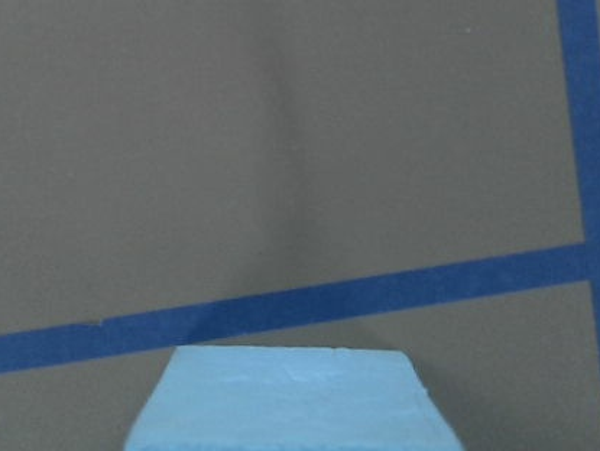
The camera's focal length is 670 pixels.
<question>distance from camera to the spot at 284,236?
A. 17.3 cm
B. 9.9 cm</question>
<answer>A</answer>
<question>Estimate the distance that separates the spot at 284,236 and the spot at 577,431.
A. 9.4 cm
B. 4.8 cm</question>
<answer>A</answer>
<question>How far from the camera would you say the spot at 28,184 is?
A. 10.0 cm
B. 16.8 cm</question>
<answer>B</answer>
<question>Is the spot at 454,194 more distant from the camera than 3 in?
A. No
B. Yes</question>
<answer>B</answer>
